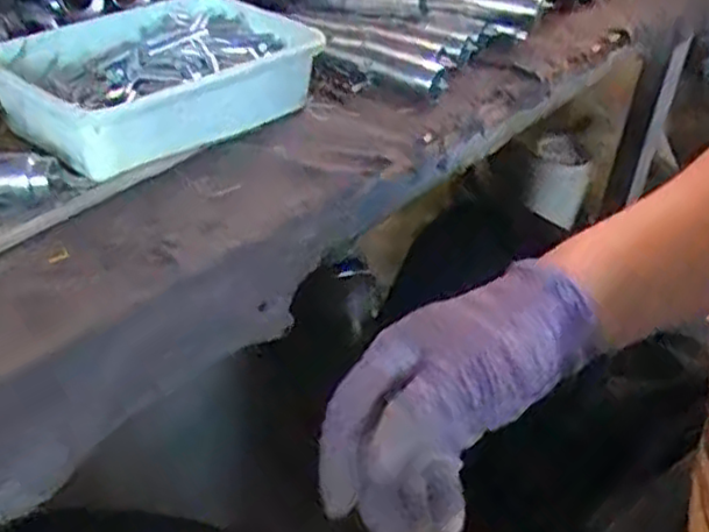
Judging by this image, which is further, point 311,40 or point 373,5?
point 373,5

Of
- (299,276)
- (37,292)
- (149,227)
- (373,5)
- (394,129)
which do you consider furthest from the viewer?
(373,5)

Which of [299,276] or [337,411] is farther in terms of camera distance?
[299,276]

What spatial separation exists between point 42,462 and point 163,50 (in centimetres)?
26.7

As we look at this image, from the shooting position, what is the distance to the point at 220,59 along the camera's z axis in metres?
0.482

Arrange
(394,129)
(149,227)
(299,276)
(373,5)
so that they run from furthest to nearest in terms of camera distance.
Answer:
(373,5) > (394,129) > (299,276) > (149,227)

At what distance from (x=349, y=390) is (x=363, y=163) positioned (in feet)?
0.476

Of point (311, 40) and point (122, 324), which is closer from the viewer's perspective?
point (122, 324)

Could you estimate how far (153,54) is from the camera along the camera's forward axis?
0.494m

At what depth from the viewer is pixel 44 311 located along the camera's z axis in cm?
34.0

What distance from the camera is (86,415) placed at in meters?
0.353

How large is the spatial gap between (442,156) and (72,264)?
24.0cm

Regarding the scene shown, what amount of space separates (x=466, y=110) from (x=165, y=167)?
20.0cm

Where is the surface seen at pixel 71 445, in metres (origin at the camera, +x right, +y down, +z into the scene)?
(-0.125, 0.079, 0.352)

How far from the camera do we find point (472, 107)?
0.514 metres

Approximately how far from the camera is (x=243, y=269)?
1.305 ft

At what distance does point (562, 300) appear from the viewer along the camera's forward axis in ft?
1.155

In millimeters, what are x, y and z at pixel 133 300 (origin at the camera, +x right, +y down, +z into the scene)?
(-98, 15, 351)

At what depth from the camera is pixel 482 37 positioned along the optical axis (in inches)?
22.28

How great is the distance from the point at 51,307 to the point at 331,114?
22.3 cm

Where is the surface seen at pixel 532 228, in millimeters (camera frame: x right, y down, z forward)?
(227, -48, 1019)

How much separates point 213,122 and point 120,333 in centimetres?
14.1

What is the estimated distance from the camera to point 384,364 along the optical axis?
0.351 metres
